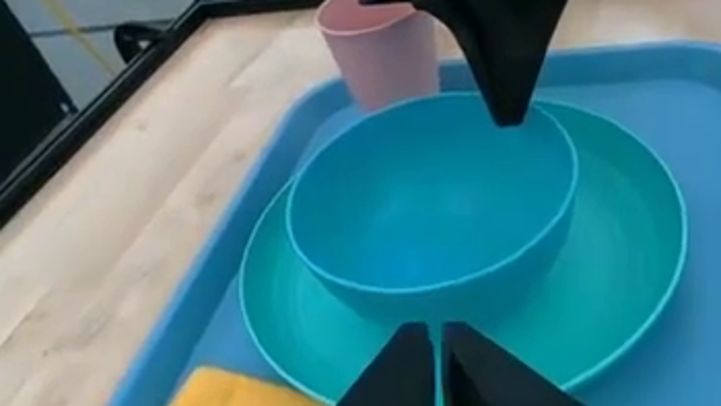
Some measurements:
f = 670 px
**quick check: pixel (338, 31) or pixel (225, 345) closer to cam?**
Pixel (225, 345).

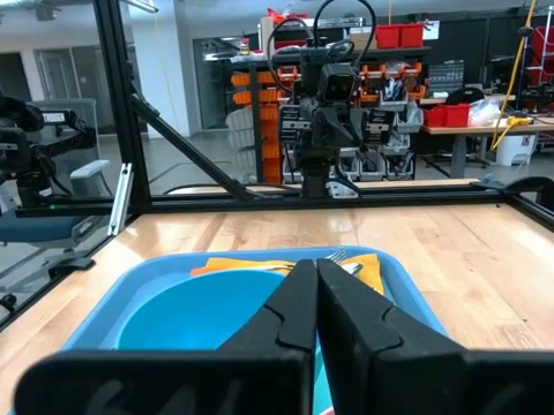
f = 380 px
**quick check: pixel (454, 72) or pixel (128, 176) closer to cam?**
Pixel (128, 176).

